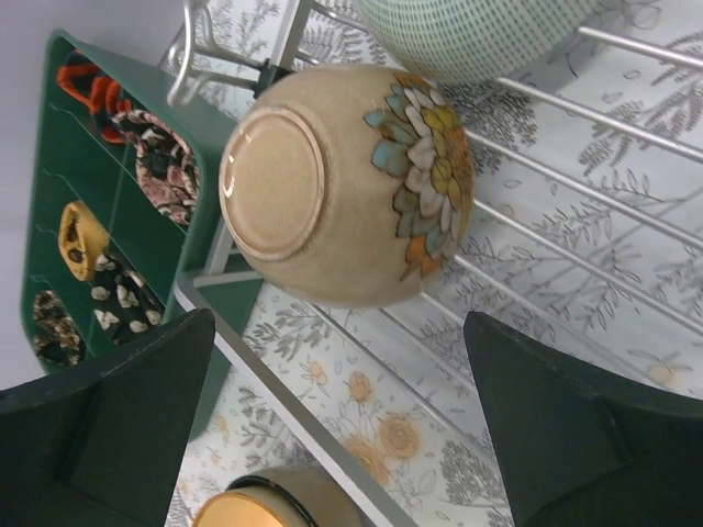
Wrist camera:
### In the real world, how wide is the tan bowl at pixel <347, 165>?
0.103 m

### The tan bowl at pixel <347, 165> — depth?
0.146 m

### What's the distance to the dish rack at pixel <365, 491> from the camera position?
0.168 m

